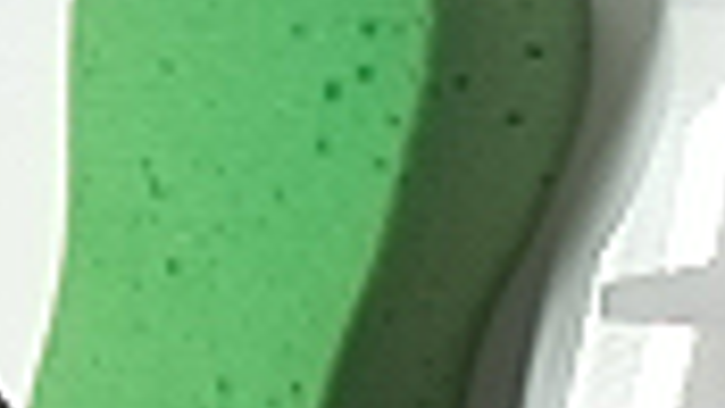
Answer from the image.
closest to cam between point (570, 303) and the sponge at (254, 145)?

the sponge at (254, 145)

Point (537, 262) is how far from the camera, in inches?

7.1 in

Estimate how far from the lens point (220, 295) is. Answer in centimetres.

15.9 cm

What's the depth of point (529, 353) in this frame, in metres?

0.184 m

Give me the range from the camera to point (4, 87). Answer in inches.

13.9 in

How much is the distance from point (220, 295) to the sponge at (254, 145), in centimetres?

3.5 cm

